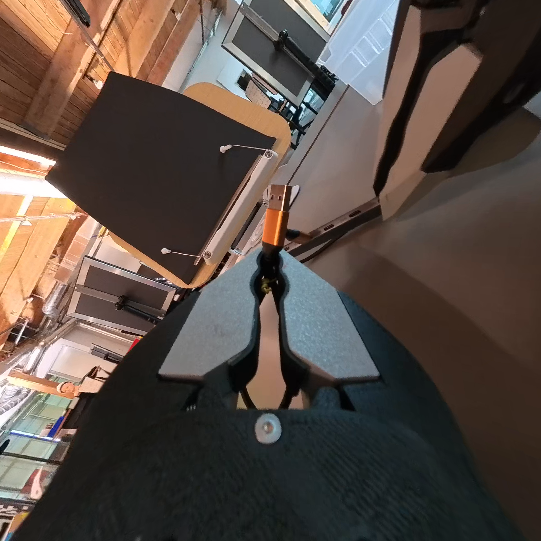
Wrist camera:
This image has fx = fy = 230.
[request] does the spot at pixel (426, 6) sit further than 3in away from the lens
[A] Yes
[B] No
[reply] [A] Yes
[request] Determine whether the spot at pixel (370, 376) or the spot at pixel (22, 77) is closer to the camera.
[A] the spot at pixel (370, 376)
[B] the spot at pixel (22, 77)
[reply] [A] the spot at pixel (370, 376)
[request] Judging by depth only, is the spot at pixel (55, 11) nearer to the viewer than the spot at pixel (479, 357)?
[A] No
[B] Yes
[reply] [A] No
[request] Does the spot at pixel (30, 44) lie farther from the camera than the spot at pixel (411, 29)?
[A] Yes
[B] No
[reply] [A] Yes
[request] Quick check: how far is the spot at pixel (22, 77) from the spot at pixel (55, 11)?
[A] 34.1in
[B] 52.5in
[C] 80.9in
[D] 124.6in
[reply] [A] 34.1in
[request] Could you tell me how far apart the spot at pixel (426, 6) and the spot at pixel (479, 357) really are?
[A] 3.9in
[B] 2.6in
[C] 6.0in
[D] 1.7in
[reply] [C] 6.0in
